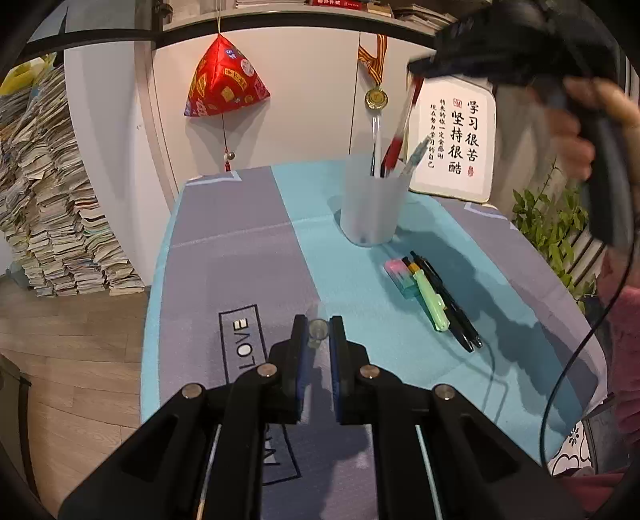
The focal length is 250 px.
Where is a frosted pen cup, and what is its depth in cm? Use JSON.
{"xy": [372, 201], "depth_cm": 24.7}
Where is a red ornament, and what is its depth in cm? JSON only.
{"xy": [225, 83], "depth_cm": 34.2}
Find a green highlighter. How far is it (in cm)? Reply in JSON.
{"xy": [434, 302], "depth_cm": 22.1}
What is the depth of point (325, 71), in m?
0.482
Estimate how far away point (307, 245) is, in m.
0.291
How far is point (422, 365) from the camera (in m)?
0.191
